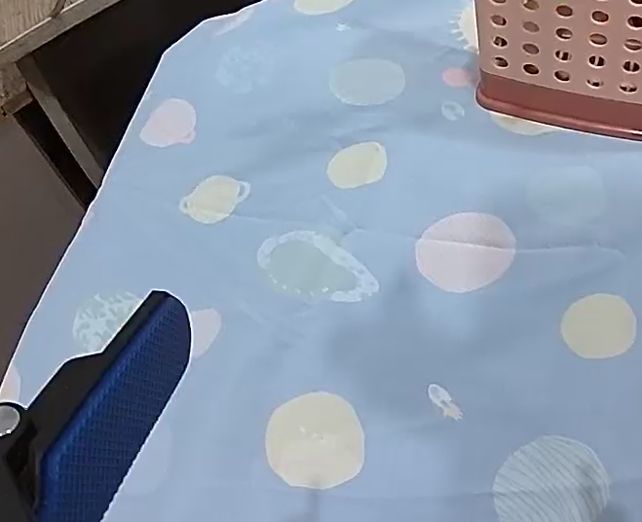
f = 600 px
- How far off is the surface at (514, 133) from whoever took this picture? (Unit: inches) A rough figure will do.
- I'd estimate 13 inches.
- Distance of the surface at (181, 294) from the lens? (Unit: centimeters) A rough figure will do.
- Somewhere near 33 centimeters.
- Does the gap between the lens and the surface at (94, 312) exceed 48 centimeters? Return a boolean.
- false
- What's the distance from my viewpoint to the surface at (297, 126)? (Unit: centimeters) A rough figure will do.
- Somewhere near 37 centimeters.
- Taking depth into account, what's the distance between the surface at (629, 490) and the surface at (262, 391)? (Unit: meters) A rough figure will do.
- About 0.17 meters, straight-line.
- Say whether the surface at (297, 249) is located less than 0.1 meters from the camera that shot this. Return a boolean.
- false
